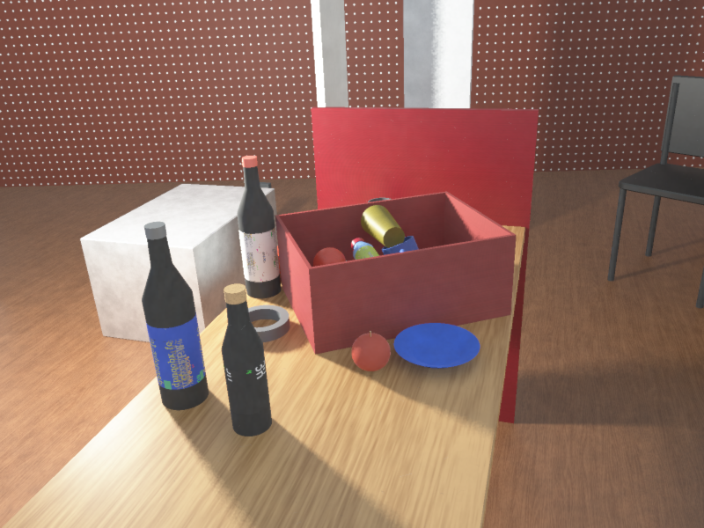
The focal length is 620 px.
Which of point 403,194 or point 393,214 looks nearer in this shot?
point 393,214

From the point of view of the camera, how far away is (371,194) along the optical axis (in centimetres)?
176.0

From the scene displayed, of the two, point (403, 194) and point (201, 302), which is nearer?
point (403, 194)

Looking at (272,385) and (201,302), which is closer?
(272,385)

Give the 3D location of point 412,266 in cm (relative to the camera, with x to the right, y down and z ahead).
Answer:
(10.9, 0.4, 111.9)

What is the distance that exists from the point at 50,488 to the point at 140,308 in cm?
162.9

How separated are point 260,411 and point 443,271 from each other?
430mm

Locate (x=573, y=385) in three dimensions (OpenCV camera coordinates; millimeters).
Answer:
(746, 411, 2093)

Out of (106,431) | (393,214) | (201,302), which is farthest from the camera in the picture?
(201,302)

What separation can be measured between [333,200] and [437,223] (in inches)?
17.69

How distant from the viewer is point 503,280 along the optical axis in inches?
46.96

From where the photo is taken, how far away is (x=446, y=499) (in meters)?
0.796

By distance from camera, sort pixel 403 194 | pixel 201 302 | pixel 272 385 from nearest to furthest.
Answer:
pixel 272 385, pixel 403 194, pixel 201 302

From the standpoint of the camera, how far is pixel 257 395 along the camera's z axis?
903mm

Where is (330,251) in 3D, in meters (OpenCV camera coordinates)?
(-0.042, -0.025, 1.206)

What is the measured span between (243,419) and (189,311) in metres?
0.182

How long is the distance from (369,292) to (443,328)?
16.4 centimetres

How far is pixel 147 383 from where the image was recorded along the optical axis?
7.263ft

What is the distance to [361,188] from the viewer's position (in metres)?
1.763

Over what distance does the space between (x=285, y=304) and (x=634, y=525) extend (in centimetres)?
104.4

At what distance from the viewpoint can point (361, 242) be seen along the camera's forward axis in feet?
4.084

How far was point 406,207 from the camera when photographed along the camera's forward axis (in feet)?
4.597

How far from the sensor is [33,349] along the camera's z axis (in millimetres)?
2461
